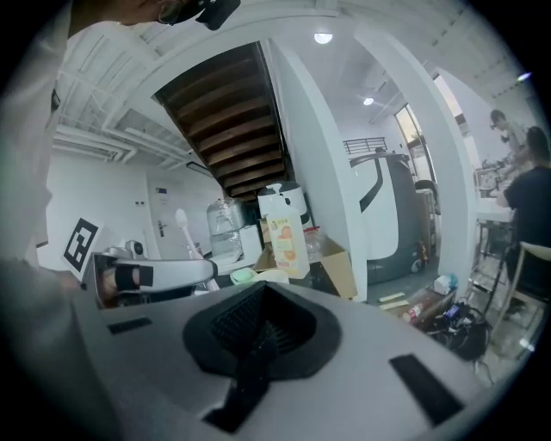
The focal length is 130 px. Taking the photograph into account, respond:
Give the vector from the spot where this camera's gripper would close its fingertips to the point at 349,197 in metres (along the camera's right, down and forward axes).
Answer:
(0.404, -0.168, 0.502)

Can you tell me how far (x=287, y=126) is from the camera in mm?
1534

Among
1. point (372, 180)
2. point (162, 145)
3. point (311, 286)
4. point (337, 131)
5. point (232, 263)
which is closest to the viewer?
point (311, 286)

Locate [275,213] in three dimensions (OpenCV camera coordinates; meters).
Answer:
(0.009, -0.020, 0.392)

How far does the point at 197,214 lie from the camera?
10.029ft

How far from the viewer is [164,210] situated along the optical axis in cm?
214.3

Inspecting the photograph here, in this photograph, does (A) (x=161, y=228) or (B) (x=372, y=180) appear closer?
(B) (x=372, y=180)

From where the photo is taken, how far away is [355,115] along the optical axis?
4.171m

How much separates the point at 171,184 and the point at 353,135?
6624 mm

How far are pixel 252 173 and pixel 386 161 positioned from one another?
1.884 metres

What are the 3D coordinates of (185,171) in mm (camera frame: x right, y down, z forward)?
(-2175, -1213, 2829)

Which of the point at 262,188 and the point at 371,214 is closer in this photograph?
the point at 371,214

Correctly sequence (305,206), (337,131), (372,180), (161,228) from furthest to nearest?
1. (161,228)
2. (305,206)
3. (372,180)
4. (337,131)

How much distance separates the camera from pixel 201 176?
11.150 ft

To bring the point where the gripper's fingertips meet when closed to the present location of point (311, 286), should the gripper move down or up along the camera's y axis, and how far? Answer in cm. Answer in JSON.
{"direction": "down", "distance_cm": 12.7}

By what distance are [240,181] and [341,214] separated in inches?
75.31

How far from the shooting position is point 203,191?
11.227 feet

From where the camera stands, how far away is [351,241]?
0.622m

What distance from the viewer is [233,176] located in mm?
2201

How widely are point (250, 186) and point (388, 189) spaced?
6.859 feet

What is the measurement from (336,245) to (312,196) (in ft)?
2.043

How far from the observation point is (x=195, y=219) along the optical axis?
2.936m

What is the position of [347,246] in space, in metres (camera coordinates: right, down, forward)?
(0.423, 0.151, 0.664)

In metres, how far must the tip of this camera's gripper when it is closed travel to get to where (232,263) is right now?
1.105

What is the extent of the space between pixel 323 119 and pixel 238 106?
4.094 ft

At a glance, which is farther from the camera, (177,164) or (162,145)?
(177,164)

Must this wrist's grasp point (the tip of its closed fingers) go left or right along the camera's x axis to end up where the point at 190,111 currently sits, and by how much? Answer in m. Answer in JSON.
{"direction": "left", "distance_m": 0.938}
